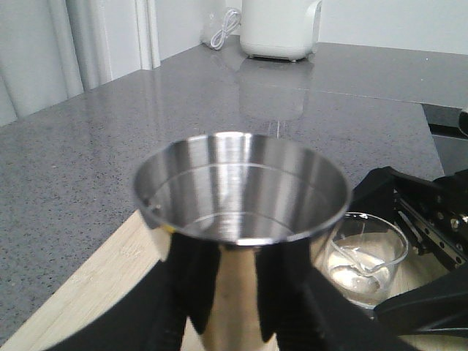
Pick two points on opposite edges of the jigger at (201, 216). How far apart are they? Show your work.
Real size: about 4.1 cm
Edge pixels: (134, 177), (305, 276)
Size in pixels = sqrt((305 - 134)^2 + (276 - 177)^2) = 198 px
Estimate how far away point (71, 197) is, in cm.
39.5
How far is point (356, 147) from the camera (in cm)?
52.9
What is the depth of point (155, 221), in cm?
6.2
